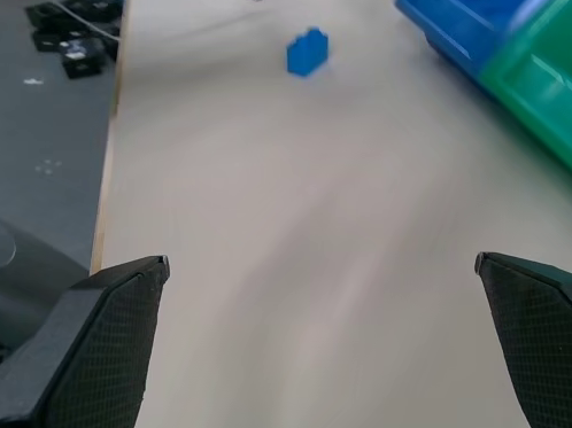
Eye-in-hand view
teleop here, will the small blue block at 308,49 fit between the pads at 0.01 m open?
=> No
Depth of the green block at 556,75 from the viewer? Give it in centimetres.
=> About 21.4 cm
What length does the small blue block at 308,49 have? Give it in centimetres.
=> About 3.6 cm
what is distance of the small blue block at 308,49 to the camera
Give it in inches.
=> About 11.5 in
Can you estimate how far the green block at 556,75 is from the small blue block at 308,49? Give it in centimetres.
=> About 14.8 cm
